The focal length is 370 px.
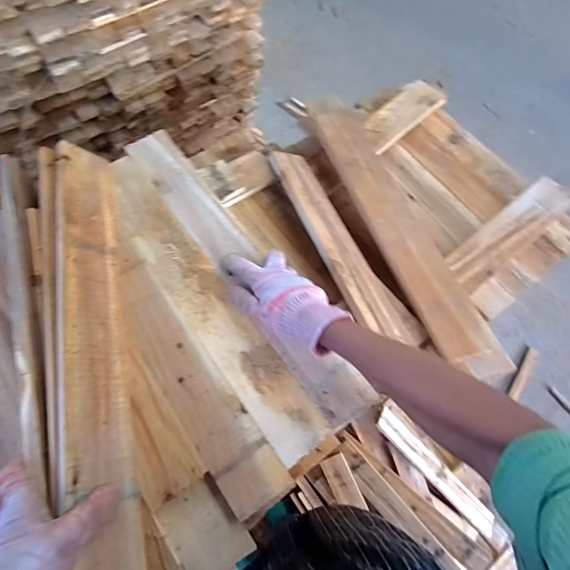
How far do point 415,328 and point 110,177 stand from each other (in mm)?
520

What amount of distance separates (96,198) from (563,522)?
564mm

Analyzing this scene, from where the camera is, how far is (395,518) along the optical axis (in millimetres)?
1082

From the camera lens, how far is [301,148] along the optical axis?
76.2 centimetres

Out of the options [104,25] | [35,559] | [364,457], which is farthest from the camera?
[364,457]

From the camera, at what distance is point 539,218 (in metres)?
0.718

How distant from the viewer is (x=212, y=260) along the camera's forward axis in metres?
0.516

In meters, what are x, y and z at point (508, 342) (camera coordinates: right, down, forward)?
(1.364, 0.351, 2.426)

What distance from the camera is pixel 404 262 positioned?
0.602 metres

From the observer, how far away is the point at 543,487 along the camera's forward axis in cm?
26.8

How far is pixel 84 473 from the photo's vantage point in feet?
1.071

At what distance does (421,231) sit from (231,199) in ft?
1.064

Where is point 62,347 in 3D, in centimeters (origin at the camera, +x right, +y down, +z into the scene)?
(-23.5, 6.6, 36.8)

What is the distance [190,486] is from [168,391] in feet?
0.350

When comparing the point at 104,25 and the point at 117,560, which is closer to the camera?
the point at 117,560

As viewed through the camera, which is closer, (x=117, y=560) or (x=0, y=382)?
(x=117, y=560)

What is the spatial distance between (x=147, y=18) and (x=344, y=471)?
4.403 feet

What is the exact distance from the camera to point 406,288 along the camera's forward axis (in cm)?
59.5

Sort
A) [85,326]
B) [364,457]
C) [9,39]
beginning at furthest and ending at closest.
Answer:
[364,457] → [9,39] → [85,326]

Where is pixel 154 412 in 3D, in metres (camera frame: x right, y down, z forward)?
(-0.156, 0.151, 0.427)

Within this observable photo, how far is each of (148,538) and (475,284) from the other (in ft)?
1.981

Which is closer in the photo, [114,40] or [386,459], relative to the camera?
[114,40]

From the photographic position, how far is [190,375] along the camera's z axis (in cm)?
45.1
